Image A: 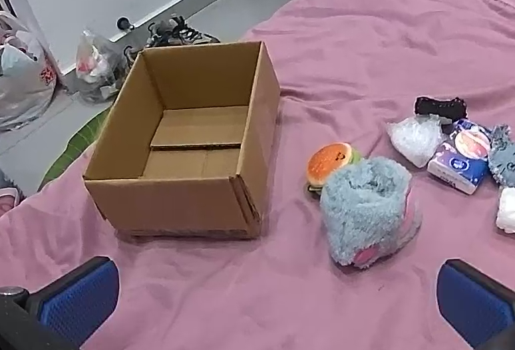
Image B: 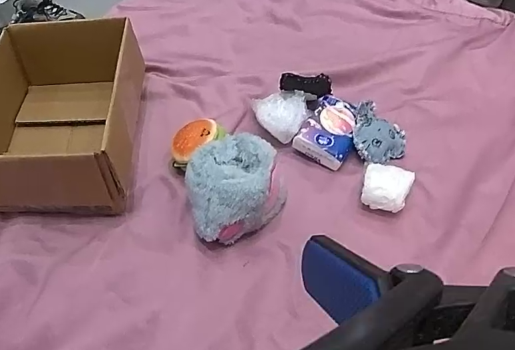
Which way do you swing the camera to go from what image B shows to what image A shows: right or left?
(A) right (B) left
B
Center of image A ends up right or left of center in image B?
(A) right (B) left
B
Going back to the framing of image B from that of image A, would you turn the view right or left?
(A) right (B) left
A
